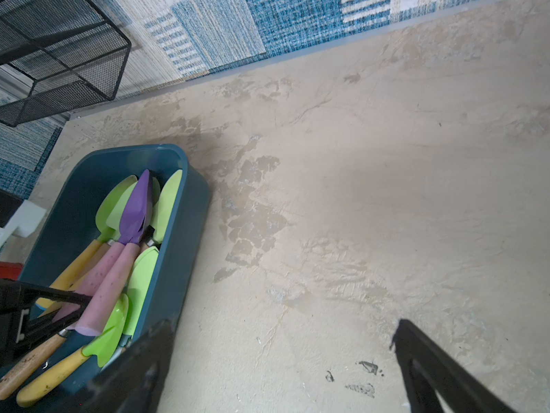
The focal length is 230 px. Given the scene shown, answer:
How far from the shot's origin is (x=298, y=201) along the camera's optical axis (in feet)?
0.944

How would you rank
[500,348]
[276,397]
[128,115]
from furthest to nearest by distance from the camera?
[128,115] → [276,397] → [500,348]

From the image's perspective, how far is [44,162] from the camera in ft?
2.167

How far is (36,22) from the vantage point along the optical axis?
1.486 ft

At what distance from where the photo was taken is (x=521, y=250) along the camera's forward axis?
0.190 metres

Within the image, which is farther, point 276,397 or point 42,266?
point 42,266

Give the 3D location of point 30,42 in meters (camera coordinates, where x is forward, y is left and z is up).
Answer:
(0.385, 0.390, 0.244)

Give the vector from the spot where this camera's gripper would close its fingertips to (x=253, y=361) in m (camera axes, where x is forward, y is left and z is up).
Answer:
(0.151, 0.027, -0.102)

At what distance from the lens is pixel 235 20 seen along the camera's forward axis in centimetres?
39.0

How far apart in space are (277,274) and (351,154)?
16.2cm

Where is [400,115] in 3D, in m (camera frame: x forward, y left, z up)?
(0.273, -0.153, 0.103)

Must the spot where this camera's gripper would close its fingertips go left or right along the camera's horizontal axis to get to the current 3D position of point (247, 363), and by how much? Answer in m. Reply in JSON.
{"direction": "left", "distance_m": 0.033}

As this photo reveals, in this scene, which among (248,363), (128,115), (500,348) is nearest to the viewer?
(500,348)

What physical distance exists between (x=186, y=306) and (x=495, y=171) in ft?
1.216

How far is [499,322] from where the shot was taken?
182 mm

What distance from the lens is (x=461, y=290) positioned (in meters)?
0.198

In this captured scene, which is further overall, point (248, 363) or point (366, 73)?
point (366, 73)

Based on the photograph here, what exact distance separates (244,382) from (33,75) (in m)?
0.753

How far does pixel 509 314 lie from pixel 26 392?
0.549m

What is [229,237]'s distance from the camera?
1.016 ft

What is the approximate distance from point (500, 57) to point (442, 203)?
0.180 metres

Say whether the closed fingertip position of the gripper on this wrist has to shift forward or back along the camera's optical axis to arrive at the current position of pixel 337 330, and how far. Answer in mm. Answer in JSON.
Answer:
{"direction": "forward", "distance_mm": 131}

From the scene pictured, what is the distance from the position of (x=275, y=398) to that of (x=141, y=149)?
0.325m

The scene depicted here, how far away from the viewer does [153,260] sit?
0.295 metres

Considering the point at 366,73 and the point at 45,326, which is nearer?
the point at 45,326

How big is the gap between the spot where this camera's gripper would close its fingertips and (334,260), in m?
0.164

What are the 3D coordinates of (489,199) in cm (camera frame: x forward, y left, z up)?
(21.1, -20.5, 0.6)
